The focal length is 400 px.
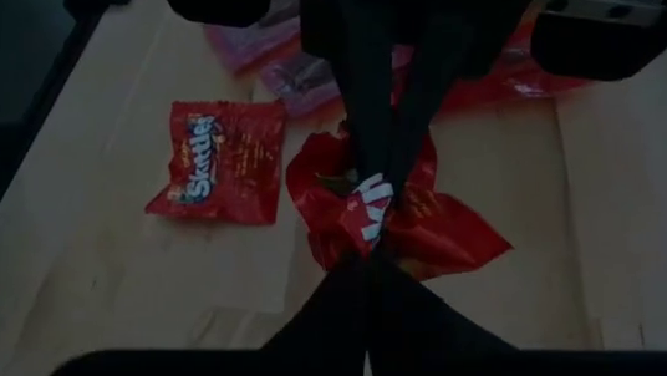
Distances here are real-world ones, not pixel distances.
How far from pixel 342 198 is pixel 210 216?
0.134 m

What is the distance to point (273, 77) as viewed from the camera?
0.267 meters

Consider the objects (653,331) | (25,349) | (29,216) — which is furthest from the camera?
(29,216)

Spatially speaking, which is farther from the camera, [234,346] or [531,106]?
[531,106]

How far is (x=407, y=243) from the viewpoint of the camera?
4.07 inches

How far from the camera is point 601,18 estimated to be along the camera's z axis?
14.3cm

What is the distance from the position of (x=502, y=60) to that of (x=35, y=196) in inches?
11.78

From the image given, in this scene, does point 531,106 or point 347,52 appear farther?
point 531,106

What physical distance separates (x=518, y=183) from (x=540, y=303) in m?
0.062

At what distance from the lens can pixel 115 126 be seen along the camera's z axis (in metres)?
0.267

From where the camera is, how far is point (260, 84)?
0.269 metres

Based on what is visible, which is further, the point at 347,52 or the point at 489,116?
the point at 489,116

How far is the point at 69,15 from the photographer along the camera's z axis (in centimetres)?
33.4

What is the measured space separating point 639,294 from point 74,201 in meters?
0.304

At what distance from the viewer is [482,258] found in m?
0.102

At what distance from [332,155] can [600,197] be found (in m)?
0.161

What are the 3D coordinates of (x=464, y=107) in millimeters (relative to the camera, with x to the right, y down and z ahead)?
(77, -47, 240)

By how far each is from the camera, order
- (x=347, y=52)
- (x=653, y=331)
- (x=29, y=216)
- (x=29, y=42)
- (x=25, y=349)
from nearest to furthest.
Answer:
(x=347, y=52)
(x=653, y=331)
(x=25, y=349)
(x=29, y=216)
(x=29, y=42)

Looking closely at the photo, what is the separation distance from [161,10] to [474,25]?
0.288m

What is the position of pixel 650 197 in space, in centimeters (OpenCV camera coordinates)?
(15.6, 0.5, 20.1)

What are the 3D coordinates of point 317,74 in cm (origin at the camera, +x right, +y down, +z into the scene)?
(-1.0, -7.3, 26.0)

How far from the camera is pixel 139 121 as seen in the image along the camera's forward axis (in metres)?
0.266

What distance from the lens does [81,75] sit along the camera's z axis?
296 millimetres
